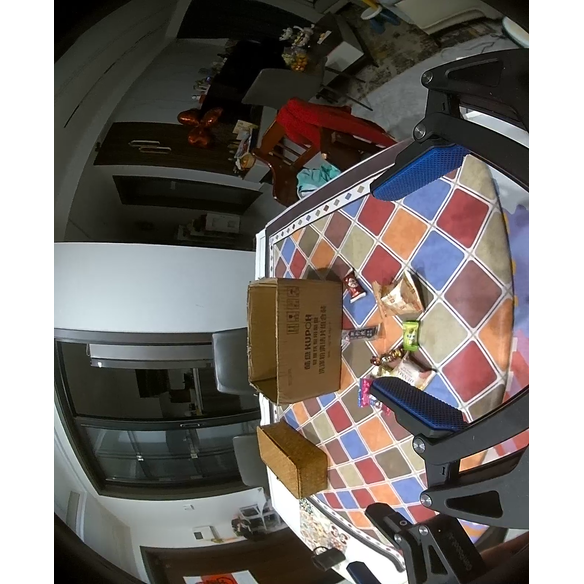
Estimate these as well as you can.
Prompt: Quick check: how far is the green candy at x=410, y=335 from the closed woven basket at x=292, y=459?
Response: Close to 43.1 centimeters.

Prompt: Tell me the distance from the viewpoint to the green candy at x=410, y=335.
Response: The camera is 30.8 centimeters from the green candy at x=410, y=335.

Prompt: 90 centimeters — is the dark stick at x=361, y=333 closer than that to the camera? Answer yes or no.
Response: yes

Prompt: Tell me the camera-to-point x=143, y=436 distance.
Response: I'd say 117.6 centimeters.

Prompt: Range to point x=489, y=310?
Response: Estimated at 21.4 centimeters.

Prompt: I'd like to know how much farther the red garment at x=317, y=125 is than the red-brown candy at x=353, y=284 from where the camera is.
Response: Approximately 18.9 centimeters.

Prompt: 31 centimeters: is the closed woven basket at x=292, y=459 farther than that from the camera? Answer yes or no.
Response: yes

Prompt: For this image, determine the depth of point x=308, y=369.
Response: It's about 39.9 centimeters away.

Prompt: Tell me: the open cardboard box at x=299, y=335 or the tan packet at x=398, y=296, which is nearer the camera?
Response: I'd say the tan packet.

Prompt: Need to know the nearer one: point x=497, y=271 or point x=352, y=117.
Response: Point x=497, y=271, I think.

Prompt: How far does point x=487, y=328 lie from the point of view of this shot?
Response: Approximately 21.5 centimeters.

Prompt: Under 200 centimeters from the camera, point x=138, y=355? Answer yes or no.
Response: yes

